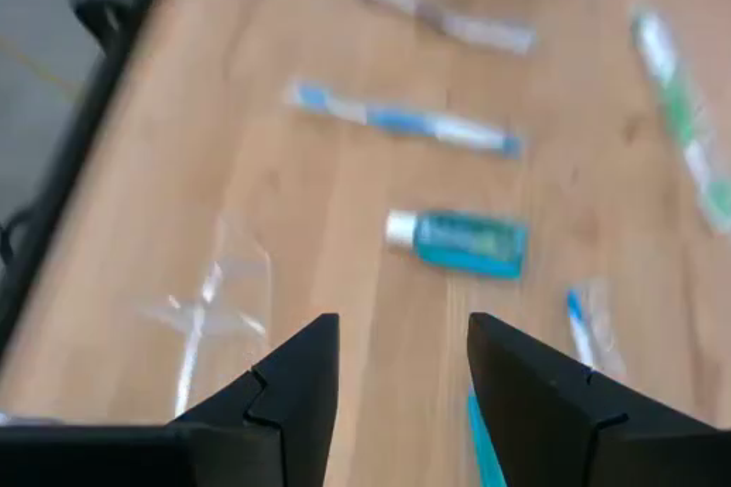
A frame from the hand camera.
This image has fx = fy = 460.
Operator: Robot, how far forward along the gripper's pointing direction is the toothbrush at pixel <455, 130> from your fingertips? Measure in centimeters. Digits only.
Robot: 25.5
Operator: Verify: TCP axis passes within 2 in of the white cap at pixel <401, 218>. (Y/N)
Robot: Y
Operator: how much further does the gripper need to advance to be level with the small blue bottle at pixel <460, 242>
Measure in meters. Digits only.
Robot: 0.182
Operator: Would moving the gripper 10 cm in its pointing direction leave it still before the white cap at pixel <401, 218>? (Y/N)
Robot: Y
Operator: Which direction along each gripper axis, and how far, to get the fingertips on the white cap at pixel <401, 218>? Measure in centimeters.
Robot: right by 1.8 / down by 3.0 / forward by 20.1
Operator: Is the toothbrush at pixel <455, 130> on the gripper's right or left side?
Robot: right
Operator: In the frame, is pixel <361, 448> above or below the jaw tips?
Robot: below
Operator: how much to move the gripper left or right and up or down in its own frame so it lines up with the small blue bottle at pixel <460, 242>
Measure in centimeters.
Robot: right by 5.4 / down by 4.1
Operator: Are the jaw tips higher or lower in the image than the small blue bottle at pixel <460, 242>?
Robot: lower
